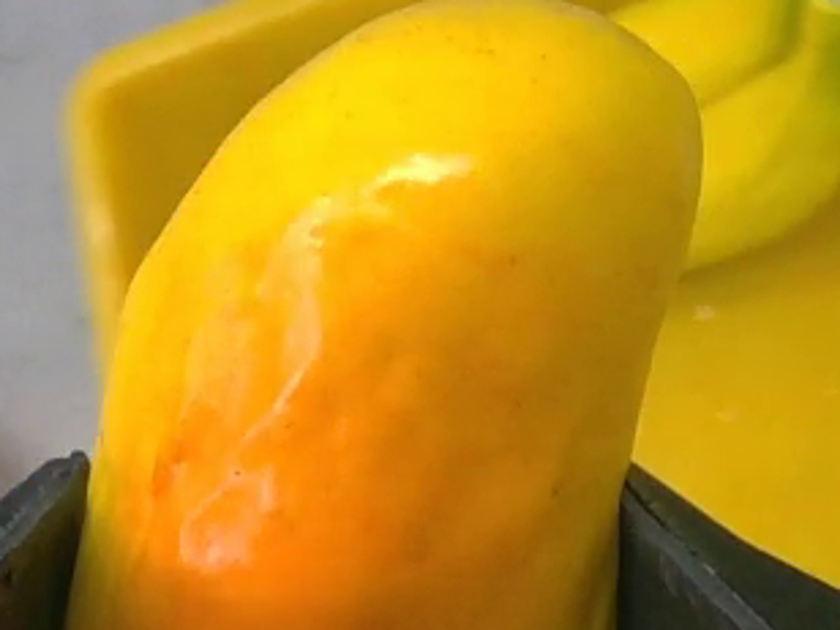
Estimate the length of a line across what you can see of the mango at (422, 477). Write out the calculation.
Actual size ≈ 5.4 cm
Edge pixels: (101, 419), (616, 513)
Apparent size = √((616 - 101)² + (513 - 419)²) = 524 px
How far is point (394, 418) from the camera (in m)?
0.109
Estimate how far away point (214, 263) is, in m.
0.114
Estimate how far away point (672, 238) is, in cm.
12.8
